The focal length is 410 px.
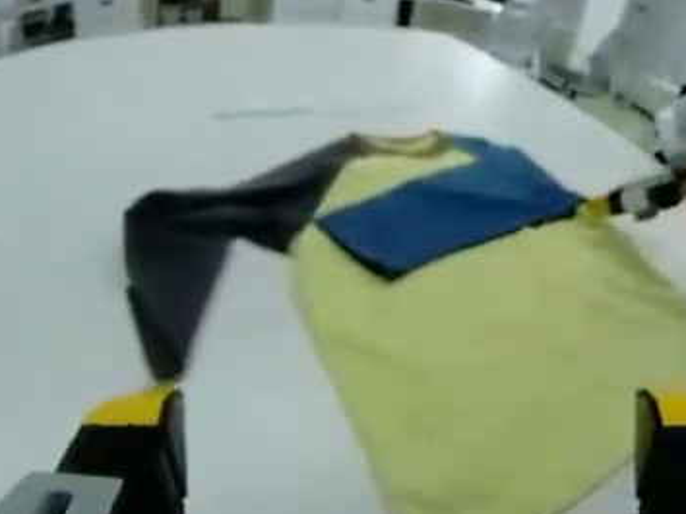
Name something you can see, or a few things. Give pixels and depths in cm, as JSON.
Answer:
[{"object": "yellow shirt", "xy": [498, 348], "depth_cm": 27.8}]

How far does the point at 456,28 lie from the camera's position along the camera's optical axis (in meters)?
2.67

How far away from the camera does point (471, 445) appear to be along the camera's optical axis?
22.1 cm

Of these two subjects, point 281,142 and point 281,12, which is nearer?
point 281,142

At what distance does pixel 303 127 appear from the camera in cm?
53.4

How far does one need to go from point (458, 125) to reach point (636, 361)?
432 millimetres

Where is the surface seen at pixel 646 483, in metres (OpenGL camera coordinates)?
(0.070, -0.058, -0.069)

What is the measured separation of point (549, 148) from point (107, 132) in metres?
0.65

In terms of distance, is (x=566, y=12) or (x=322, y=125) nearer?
(x=322, y=125)

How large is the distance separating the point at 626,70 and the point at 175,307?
5.02 meters

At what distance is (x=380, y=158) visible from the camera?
468 mm

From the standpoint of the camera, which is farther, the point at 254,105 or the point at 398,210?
the point at 254,105

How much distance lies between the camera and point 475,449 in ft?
0.72

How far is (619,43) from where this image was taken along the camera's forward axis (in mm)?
3286

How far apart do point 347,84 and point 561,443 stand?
62.3 centimetres

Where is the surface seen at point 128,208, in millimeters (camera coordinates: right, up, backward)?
(-194, 39, -335)

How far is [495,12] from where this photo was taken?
7.665 ft

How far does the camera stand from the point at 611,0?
117.07 inches
